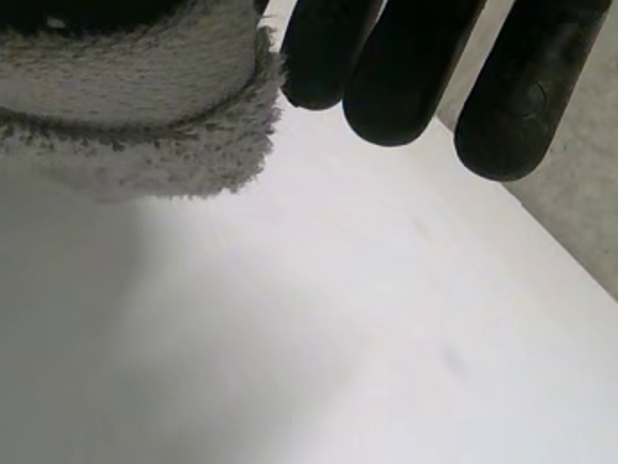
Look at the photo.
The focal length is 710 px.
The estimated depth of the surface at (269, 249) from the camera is 318 millimeters.
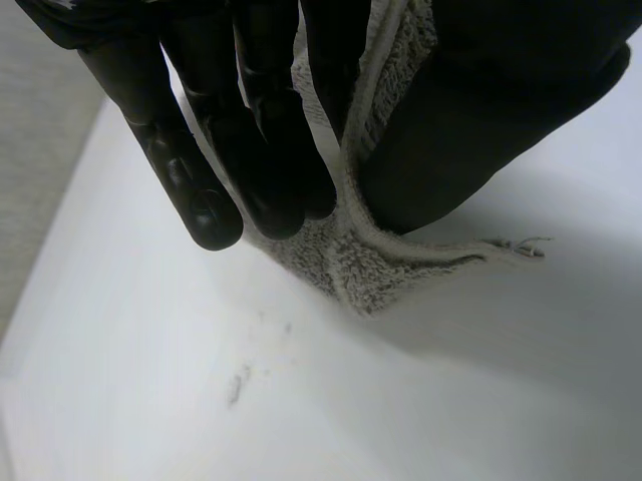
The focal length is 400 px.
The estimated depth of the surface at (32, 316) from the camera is 571 millimeters.
